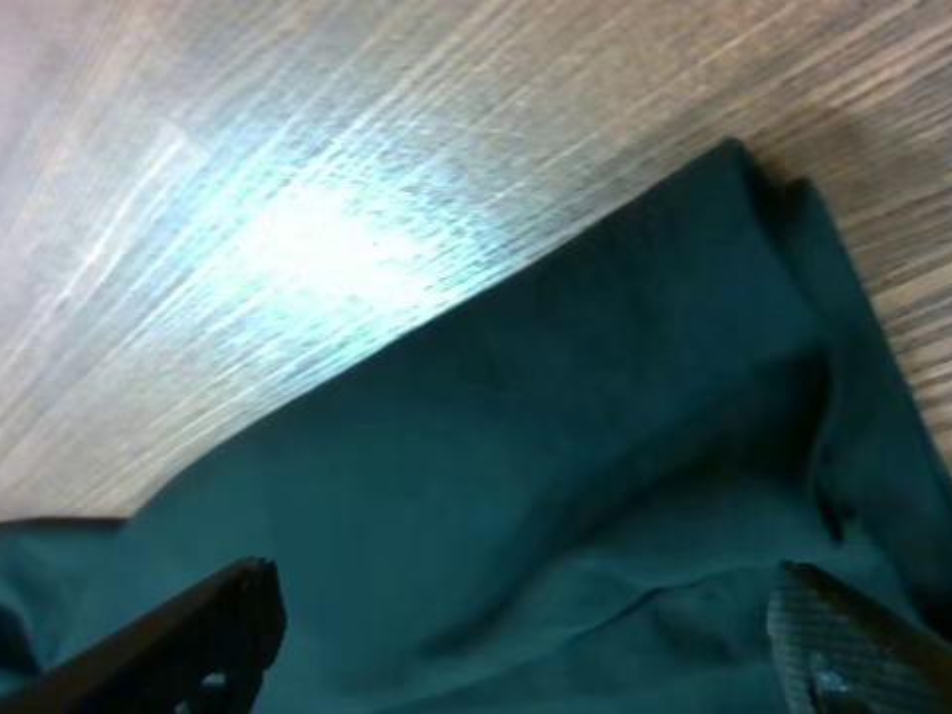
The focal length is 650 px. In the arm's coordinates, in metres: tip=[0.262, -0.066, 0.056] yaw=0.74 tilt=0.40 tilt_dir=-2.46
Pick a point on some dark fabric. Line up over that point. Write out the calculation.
Dark fabric: at (528, 502)
Where the gripper would land: (635, 402)
Offset right in the picture ≈ -0.027 m
Offset up in the picture ≈ -0.036 m
Picture right, in the arm's axes = (cos(yaw), sin(yaw)) = (cos(0.74), sin(0.74)) = (0.738, 0.674)
Picture up, in the arm's axes = (-sin(yaw), cos(yaw)) = (-0.674, 0.738)
Move = offset right · picture right + offset up · picture up = -0.027 · (0.738, 0.674) + (-0.036) · (-0.674, 0.738) = (0.004, -0.045) m
New position = tip + move = (0.262, -0.066) + (0.004, -0.045) = (0.266, -0.111) m
Length of the move = √(0.004² + (-0.045)²) = 0.045 m
Lined up already (within 0.02 m)? 0.045 ≥ 0.02, so no
